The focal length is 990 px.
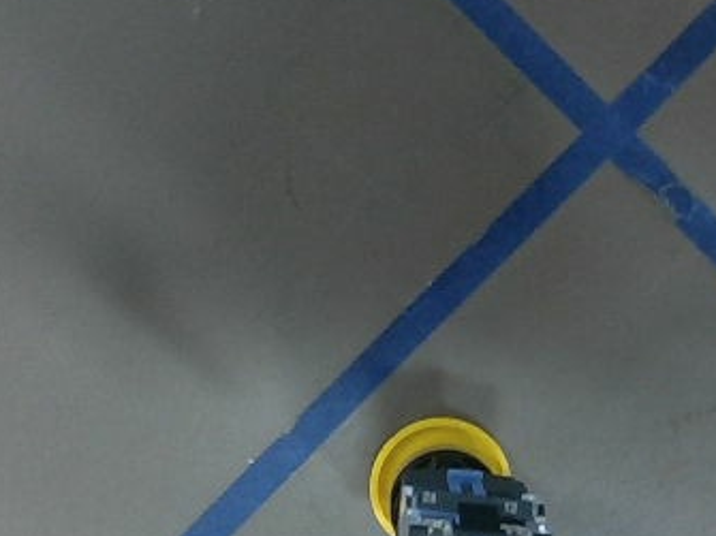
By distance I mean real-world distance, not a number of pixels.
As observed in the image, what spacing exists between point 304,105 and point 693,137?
0.339 ft

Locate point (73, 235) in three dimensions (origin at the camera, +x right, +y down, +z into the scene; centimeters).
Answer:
(-7.4, -0.8, 26.3)

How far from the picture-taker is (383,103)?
26.0 centimetres

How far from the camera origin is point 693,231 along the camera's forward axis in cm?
26.5

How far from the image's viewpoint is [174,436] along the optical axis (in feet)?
0.881

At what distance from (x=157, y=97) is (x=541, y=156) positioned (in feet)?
0.332

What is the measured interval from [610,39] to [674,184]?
0.042 m

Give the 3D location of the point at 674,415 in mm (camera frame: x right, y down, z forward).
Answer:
(88, 41, 271)

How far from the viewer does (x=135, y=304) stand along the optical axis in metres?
0.265

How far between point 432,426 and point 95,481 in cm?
9.3

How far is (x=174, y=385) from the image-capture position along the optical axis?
0.877ft

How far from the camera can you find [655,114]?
26.2 cm

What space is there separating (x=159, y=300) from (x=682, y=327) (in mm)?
142

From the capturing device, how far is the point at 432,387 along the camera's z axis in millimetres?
268

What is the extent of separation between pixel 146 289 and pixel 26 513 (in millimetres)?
70

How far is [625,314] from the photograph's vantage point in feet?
0.876

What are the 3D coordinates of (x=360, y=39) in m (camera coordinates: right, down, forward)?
(0.001, -0.059, 0.258)

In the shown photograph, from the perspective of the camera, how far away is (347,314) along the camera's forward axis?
266 mm
